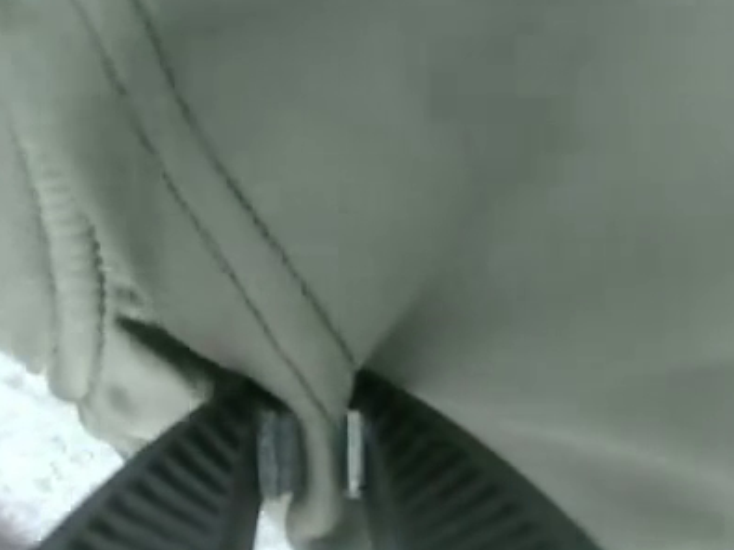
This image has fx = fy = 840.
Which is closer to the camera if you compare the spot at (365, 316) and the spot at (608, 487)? The spot at (365, 316)
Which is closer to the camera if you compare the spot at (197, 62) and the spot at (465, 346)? The spot at (197, 62)
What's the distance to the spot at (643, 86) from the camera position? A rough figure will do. About 13 cm
